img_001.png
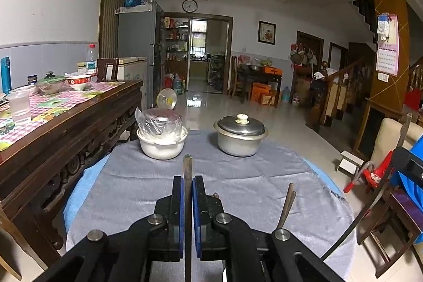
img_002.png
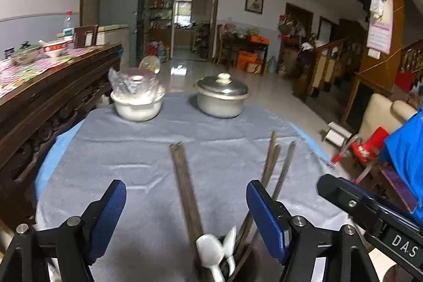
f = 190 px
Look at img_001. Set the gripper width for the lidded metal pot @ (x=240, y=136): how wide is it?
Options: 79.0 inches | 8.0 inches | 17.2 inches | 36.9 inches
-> 8.0 inches
